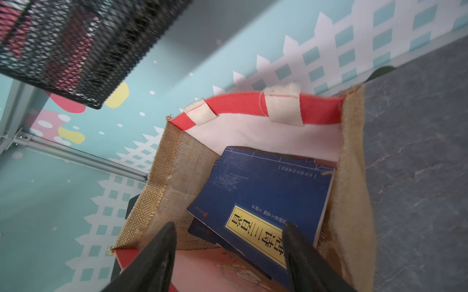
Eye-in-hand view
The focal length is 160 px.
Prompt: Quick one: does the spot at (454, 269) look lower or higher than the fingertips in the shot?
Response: lower

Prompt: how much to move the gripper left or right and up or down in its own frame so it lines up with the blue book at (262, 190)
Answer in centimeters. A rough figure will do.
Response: 5 centimeters to the right, then 8 centimeters down

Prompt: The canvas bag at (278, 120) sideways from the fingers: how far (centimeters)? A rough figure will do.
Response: 5 centimeters to the right

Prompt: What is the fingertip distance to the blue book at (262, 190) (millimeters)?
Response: 150 millimeters

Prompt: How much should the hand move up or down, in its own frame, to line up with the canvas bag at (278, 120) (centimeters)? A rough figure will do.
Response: 3 centimeters up

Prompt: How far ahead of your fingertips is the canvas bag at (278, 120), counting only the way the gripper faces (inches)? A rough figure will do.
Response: 4 inches

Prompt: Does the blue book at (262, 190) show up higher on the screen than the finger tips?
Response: yes

